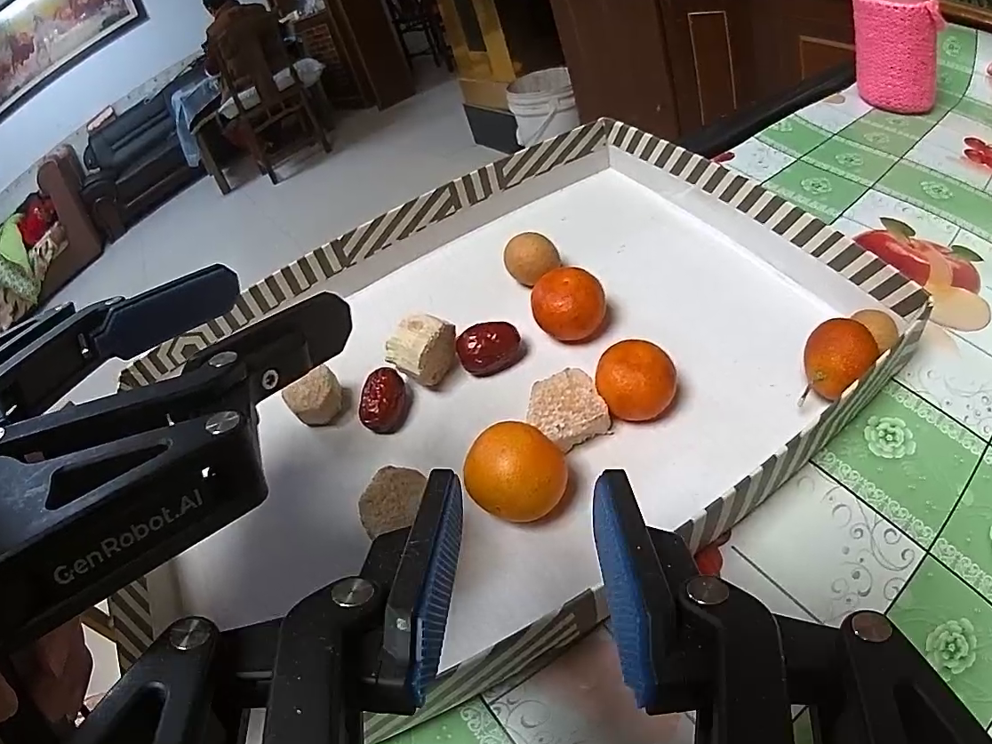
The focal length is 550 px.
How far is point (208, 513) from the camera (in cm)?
8.8
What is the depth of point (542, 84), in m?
1.861
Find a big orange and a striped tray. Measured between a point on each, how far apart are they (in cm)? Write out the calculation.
Big orange: at (570, 305), depth ≈ 22.7 cm
Striped tray: at (550, 634), depth ≈ 13.4 cm
Difference in the image plane ≈ 9.6 cm
Depth difference = 22.7 − 13.4 = 9.3 cm
Distance = √(difference in the image plane² + depth difference²) = √(9.6² + 9.3²) = 13.4 cm
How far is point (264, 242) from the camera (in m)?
2.318
